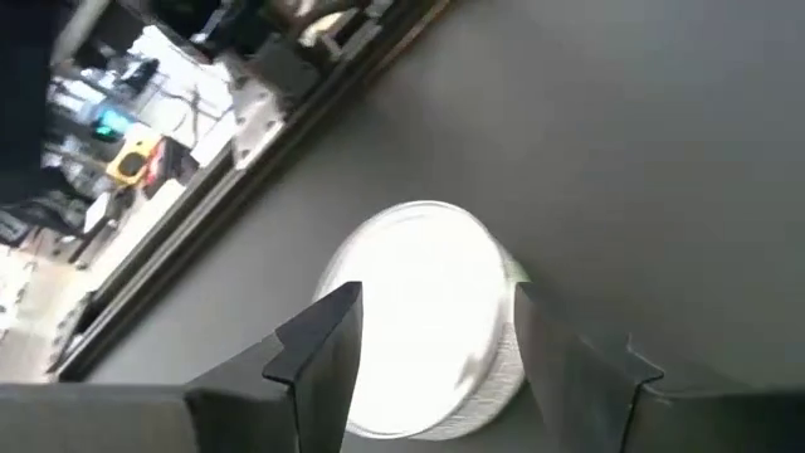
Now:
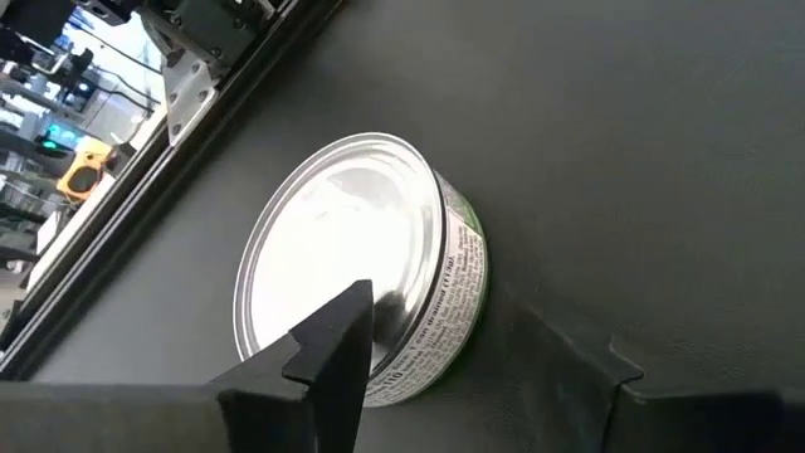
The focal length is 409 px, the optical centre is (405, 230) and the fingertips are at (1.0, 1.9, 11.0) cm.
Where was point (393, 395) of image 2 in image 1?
[448, 434]
